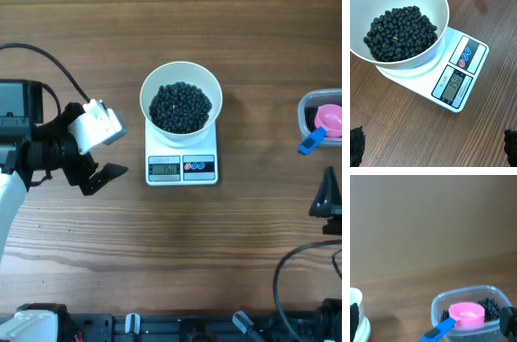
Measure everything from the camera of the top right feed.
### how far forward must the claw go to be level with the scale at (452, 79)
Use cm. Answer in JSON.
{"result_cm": 18.5}

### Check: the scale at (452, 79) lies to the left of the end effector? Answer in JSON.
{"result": false}

